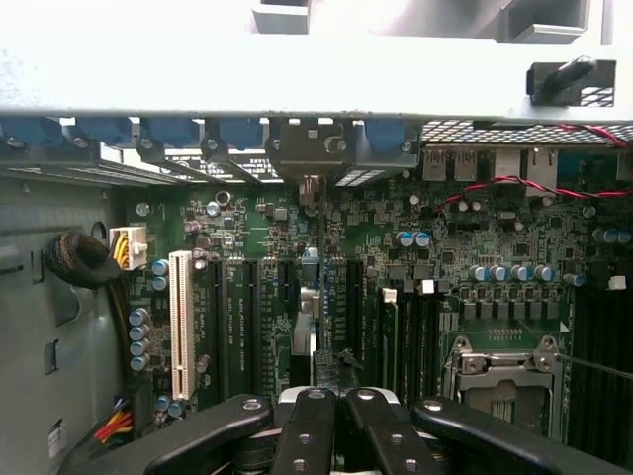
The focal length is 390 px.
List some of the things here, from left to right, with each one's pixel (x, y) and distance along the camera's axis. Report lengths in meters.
white power connector: [136, 247], 0.214 m
blue capacitor: [137, 317], 0.228 m
blue capacitor: [137, 363], 0.229 m
blue capacitor: [137, 348], 0.228 m
blue capacitor: [138, 332], 0.228 m
blue capacitor: [158, 283], 0.227 m
blue capacitor: [160, 267], 0.226 m
blue capacitor: [163, 402], 0.232 m
blue capacitor: [175, 409], 0.233 m
white PCI slot: [180, 262], 0.219 m
black memory slot: [217, 323], 0.235 m
blue plastic clip: [242, 134], 0.113 m
black memory slot: [251, 315], 0.235 m
black memory slot: [354, 268], 0.232 m
blue plastic clip: [382, 135], 0.112 m
green motherboard: [403, 278], 0.233 m
blue capacitor: [421, 238], 0.227 m
blue capacitor: [576, 280], 0.234 m
blue capacitor: [624, 237], 0.234 m

